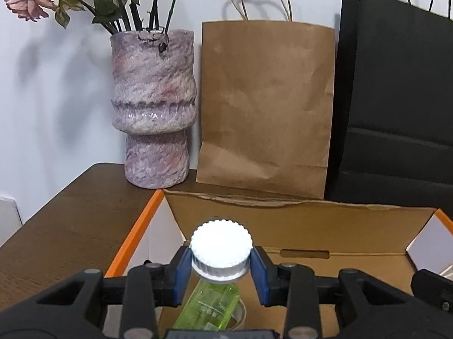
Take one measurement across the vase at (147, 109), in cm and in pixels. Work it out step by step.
True size ~ 12.1 cm
Opposite edges: (114, 111), (196, 108)
Size in the image = sqrt((196 - 114)**2 + (111 - 108)**2) = 82 px
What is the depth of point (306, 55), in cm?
36.3
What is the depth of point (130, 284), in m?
0.08
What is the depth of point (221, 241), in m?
0.14
